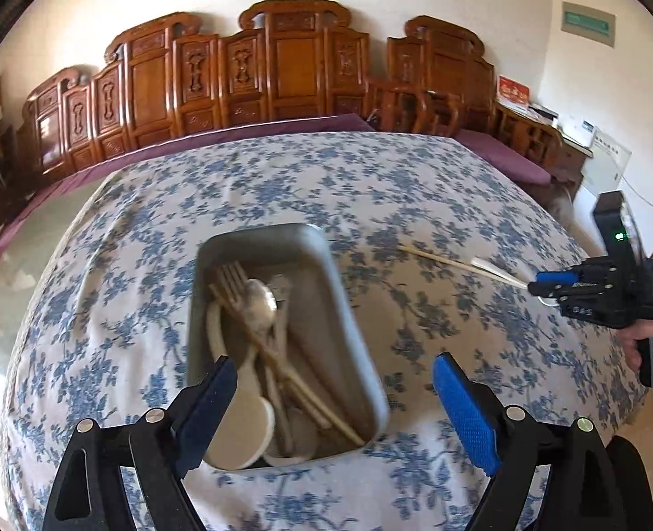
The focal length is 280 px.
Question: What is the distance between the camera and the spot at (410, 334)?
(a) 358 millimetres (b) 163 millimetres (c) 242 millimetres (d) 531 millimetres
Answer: (c)

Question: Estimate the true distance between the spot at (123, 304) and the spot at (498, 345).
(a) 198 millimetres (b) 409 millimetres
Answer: (b)

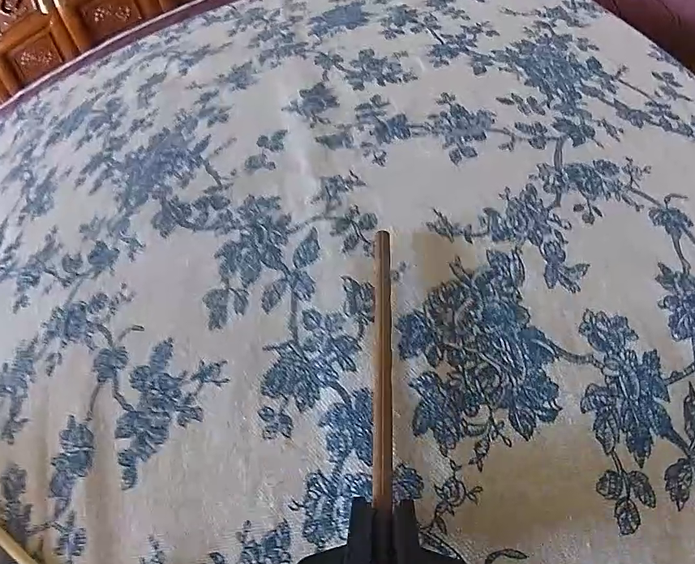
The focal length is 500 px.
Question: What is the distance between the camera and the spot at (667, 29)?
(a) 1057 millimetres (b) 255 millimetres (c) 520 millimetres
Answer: (c)

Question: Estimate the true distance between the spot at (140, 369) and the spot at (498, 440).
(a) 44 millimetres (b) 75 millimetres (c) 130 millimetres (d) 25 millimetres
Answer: (c)

